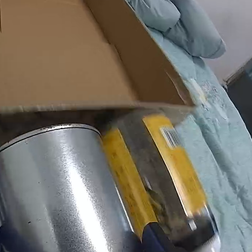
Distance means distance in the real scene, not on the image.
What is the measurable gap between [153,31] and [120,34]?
24.7cm

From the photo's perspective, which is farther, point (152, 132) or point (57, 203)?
point (152, 132)

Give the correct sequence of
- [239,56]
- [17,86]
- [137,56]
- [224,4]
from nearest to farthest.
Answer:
[17,86], [137,56], [224,4], [239,56]

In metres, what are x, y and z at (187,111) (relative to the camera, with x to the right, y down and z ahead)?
(0.071, -0.019, 0.251)

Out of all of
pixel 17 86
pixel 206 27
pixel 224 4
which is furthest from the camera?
pixel 224 4

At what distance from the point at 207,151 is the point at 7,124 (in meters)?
0.31

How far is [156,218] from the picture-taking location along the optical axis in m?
0.16

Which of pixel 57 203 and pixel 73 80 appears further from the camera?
pixel 73 80

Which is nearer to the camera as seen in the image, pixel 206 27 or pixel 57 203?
pixel 57 203

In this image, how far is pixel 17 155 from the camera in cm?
9.9

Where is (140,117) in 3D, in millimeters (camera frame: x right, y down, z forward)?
(13, -8, 193)

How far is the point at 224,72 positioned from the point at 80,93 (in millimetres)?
2268

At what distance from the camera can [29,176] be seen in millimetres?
96

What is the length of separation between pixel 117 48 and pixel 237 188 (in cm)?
31.3

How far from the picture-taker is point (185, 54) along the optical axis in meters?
0.59

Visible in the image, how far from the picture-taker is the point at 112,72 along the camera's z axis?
12.78 inches

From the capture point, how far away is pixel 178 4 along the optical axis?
53.5 centimetres

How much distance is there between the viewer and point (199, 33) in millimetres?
549

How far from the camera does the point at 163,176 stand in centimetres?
17.0

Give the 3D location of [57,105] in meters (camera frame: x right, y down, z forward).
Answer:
(-0.046, -0.015, 0.148)

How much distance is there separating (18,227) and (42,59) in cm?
22.4

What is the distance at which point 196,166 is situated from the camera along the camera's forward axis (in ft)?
1.04

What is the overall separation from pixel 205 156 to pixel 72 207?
0.967 feet
